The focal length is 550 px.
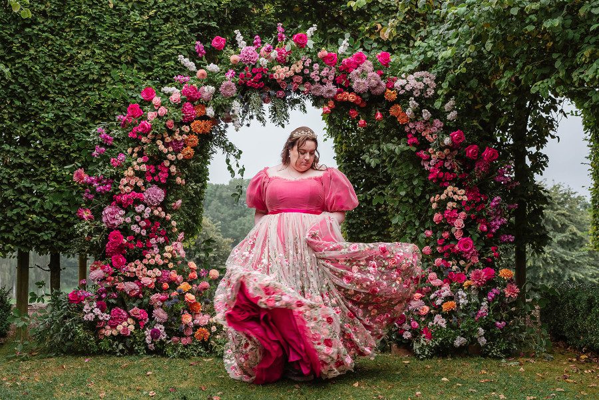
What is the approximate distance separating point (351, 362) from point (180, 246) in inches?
93.6

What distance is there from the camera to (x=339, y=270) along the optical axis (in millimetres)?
4211

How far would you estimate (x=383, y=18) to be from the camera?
781 cm

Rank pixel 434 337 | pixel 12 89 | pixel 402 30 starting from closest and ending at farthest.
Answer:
pixel 434 337 → pixel 12 89 → pixel 402 30

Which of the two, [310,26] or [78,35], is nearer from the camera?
[78,35]

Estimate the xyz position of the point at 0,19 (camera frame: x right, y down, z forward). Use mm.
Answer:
(-3364, -2032, 6211)

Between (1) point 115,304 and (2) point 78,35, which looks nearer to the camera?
(1) point 115,304

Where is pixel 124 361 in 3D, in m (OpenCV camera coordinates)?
(-1.61, 1.49, 5.10)

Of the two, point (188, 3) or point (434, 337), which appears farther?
point (188, 3)

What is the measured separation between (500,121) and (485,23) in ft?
4.82

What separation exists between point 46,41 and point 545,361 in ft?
20.8

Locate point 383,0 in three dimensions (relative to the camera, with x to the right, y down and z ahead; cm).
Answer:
(107, -252, 699)

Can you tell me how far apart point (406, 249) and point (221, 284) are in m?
1.49

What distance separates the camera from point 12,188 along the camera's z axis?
618cm

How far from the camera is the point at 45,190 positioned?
20.5 feet

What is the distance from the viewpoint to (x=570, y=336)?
610cm

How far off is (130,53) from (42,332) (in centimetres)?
338

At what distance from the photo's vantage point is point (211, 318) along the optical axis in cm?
549

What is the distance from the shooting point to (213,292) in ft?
19.5

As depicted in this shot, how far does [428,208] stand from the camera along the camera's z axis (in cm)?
573

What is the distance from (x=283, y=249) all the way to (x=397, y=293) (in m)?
0.96

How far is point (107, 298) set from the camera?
18.0 feet

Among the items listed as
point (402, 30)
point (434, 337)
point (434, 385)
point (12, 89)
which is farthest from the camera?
point (402, 30)
